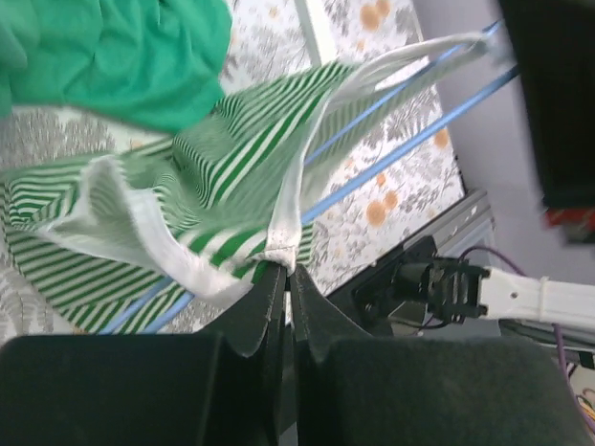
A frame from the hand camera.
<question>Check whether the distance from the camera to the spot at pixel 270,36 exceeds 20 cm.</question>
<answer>yes</answer>
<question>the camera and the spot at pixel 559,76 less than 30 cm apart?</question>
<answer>yes</answer>
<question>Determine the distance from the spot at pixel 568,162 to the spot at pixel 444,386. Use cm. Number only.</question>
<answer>14.6</answer>
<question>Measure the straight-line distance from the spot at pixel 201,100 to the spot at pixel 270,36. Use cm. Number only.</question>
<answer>14.6</answer>
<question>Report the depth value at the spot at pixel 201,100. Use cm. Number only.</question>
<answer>41.0</answer>
